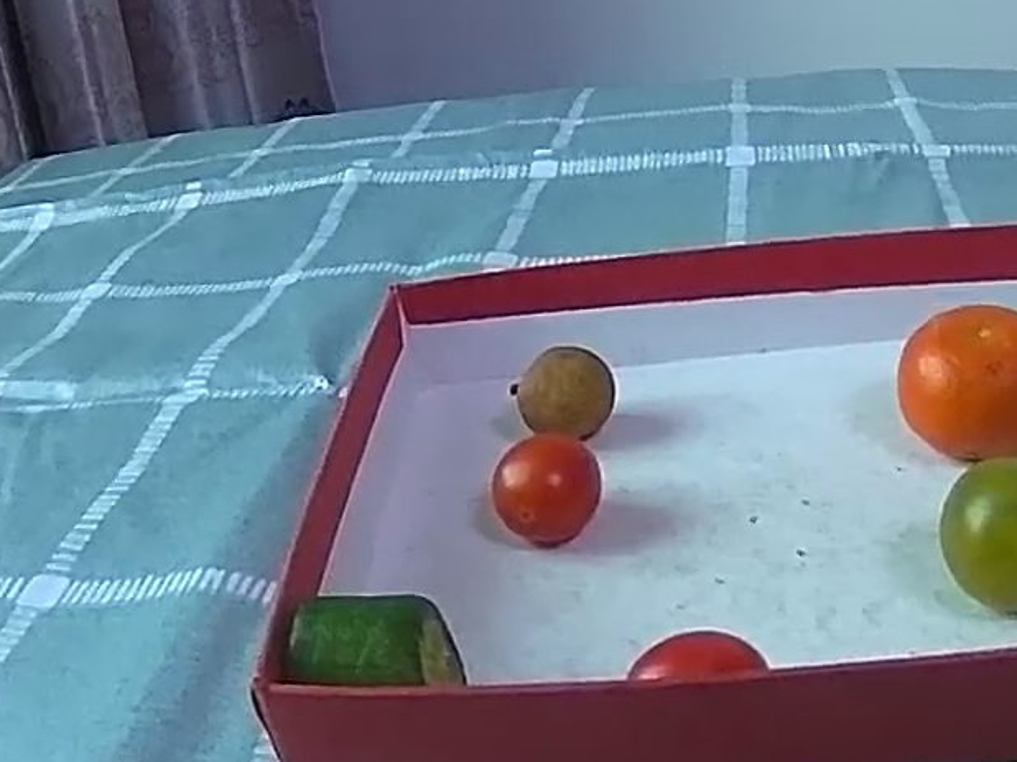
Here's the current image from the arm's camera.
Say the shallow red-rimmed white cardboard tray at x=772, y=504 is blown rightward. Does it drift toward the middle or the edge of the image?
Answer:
the edge
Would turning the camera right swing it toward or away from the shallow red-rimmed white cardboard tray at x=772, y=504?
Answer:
toward
